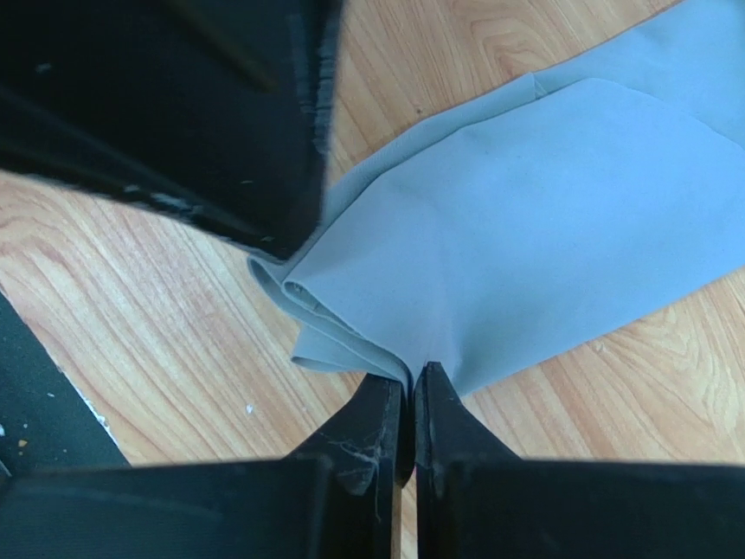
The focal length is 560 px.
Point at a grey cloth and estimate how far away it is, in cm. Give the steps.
Location: (579, 195)
Opposite edges: (515, 79), (626, 322)
Size in the image = √((626 - 515)² + (322 - 79)²) = 267 px
Physical size ≈ 9.1 cm
Depth = focal length × physical size / size in the image = 560 × 9.1 / 267 = 19.1 cm
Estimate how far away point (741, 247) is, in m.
0.199
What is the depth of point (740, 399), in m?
0.202
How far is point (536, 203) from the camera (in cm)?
18.5
